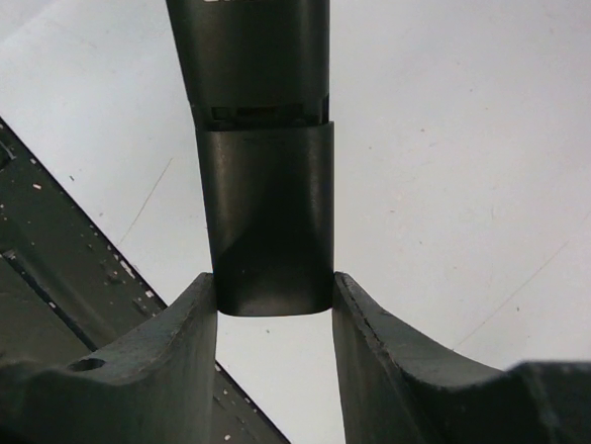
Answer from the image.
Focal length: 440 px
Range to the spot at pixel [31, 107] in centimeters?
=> 29.5 cm
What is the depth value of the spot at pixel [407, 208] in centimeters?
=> 34.5 cm
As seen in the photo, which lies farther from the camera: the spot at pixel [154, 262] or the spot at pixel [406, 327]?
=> the spot at pixel [154, 262]
